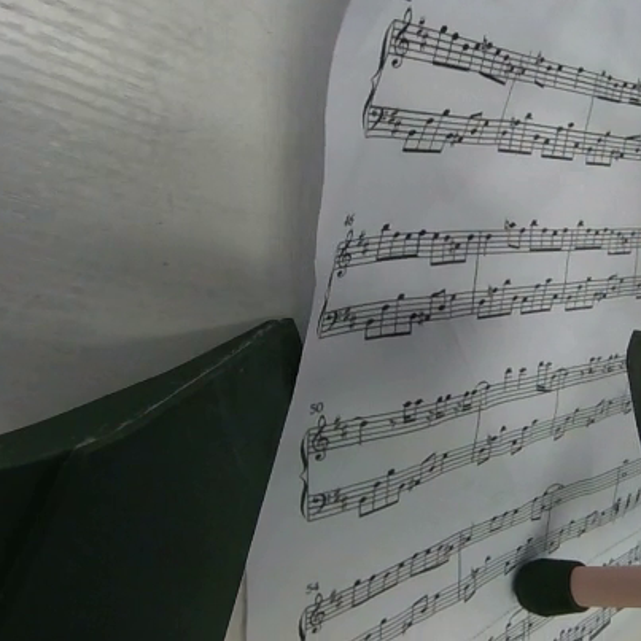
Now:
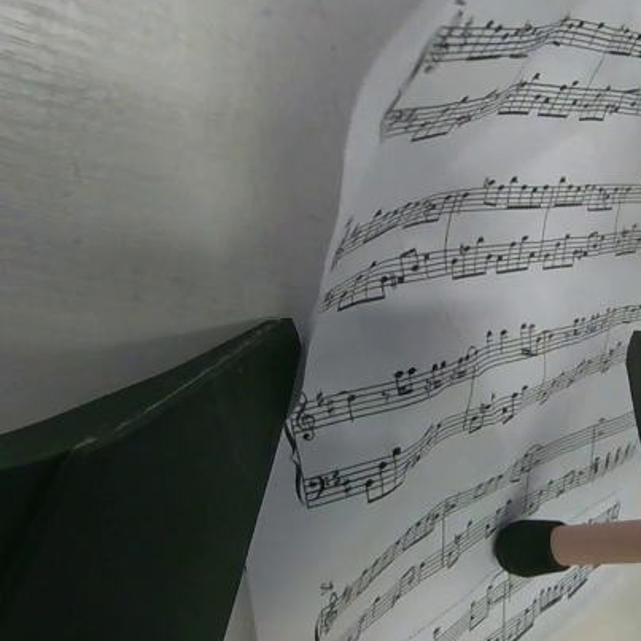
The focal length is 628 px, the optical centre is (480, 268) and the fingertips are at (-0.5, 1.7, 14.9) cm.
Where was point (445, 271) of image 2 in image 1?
[471, 311]
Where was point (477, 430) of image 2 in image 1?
[486, 461]
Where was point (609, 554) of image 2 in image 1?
[631, 598]
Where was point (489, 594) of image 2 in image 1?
[507, 631]
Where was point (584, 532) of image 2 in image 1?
[604, 573]
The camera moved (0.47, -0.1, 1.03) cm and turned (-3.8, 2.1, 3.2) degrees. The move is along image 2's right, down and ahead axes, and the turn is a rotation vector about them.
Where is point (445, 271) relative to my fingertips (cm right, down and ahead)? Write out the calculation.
Same point in image 1: (471, 311)
Lens distortion: small
Corrected for the turn = (471, 311) rotated by (3.8, -2.1, -3.2) degrees = (449, 270)
Shift in x = 449 − 445 = 4 px, too small to triangulate
Depth ≈ 18.6 cm
Right of the camera = (x − centre x) × depth ÷ focal length = (445 − 480) × 18.6 ÷ 628 = -1.0 cm
Down from the camera = (y − centre y) × depth ÷ focal length = (271 − 268) × 18.6 ÷ 628 = 0.1 cm
From the fingertips = (right, down, depth) − fingertips = (-1.0, 0.1, 18.6) − (-0.5, 1.7, 14.9) = (-0.5, -1.6, 3.7) cm
Is that point where the fingertips would close? no
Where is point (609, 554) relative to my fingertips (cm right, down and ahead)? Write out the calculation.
Same point in image 1: (631, 598)
Lens distortion: small, but the point shifts too little to triangulate reliably
Depth ≈ 20.5 cm
Right of the camera = (x − centre x) × depth ÷ focal length = (609 − 480) × 20.5 ÷ 628 = 4.2 cm
Down from the camera = (y − centre y) × depth ÷ focal length = (554 − 268) × 20.5 ÷ 628 = 9.3 cm
From the fingertips = (right, down, depth) − fingertips = (4.2, 9.3, 20.5) − (-0.5, 1.7, 14.9) = (4.7, 7.6, 5.6) cm
Is that point where the fingertips would close? no
